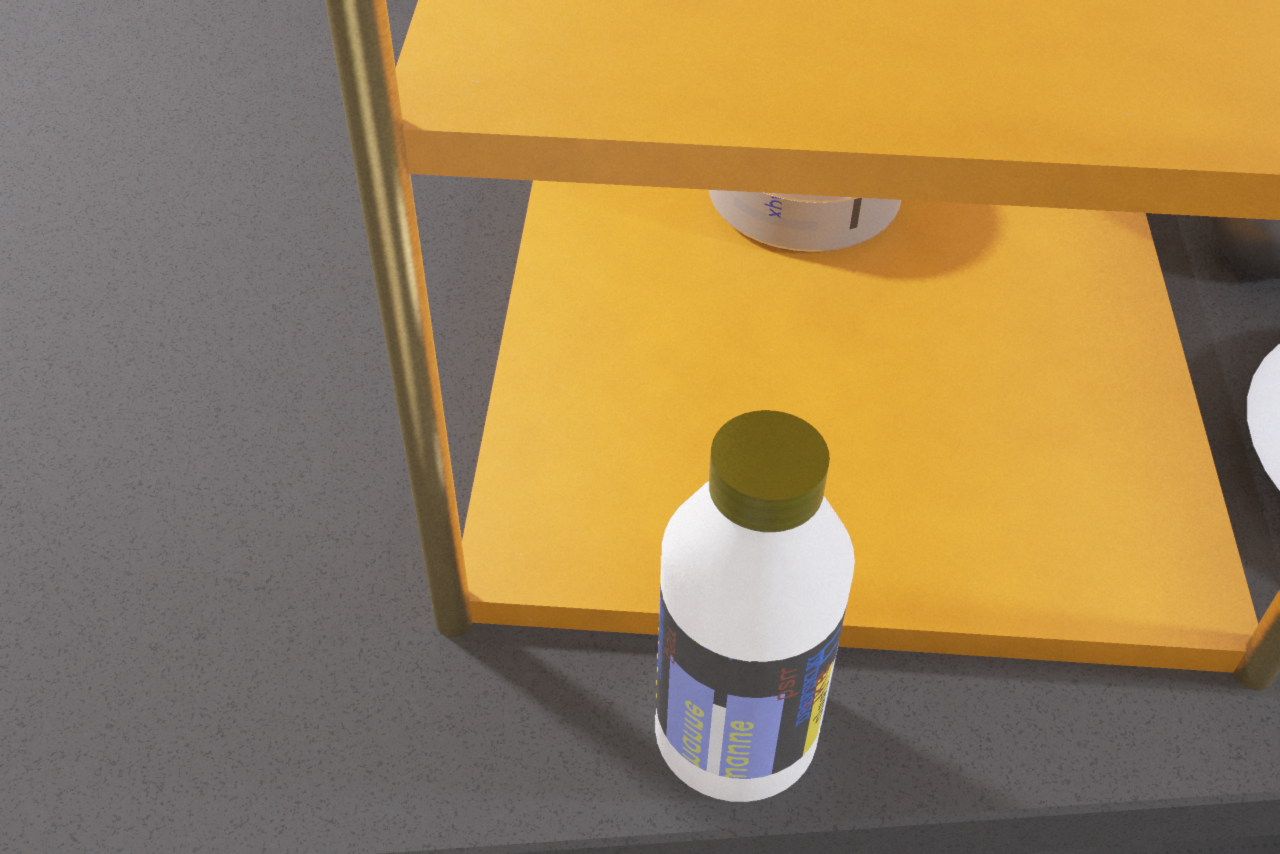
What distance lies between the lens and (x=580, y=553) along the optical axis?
0.48m

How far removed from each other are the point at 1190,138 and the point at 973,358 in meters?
0.23

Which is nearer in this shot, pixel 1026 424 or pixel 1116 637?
pixel 1116 637

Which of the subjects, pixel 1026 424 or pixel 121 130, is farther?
pixel 121 130

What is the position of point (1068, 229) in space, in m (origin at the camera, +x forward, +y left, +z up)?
(0.597, -0.186, 0.086)

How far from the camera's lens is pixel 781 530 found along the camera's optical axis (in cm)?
34.6

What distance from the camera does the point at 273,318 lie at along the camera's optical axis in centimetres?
57.3

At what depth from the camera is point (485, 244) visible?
23.87 inches

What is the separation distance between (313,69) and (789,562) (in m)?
0.45

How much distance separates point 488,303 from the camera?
581 millimetres

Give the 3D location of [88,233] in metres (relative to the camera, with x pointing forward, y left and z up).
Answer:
(0.608, 0.244, 0.085)

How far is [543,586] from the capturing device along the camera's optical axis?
0.47 m

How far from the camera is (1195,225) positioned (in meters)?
0.62

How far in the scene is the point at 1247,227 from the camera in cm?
56.7

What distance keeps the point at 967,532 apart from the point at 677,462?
0.349 ft

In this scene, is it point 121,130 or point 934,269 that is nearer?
point 934,269

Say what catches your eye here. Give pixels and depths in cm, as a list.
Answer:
- bottle [751,611]: 35.8 cm

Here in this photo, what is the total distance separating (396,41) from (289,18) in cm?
6.2
